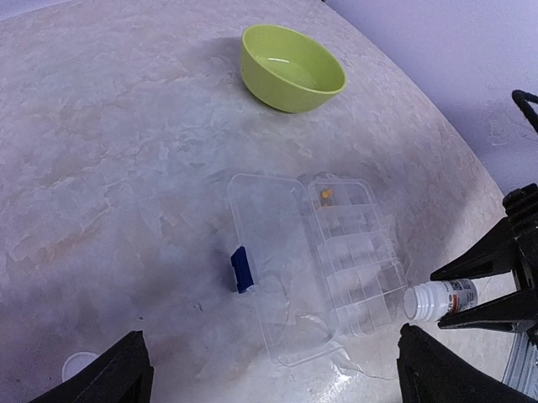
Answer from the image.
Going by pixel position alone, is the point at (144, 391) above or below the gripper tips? below
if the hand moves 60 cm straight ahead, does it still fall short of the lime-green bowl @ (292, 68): no
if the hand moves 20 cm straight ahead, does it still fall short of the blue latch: no
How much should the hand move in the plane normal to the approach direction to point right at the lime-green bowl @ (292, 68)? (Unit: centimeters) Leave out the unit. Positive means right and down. 2.6, -8.5
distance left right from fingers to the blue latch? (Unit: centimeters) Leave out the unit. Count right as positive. -1.8
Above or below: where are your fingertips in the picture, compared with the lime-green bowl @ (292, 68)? below
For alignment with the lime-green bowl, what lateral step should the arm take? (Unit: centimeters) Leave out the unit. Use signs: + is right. 2.6
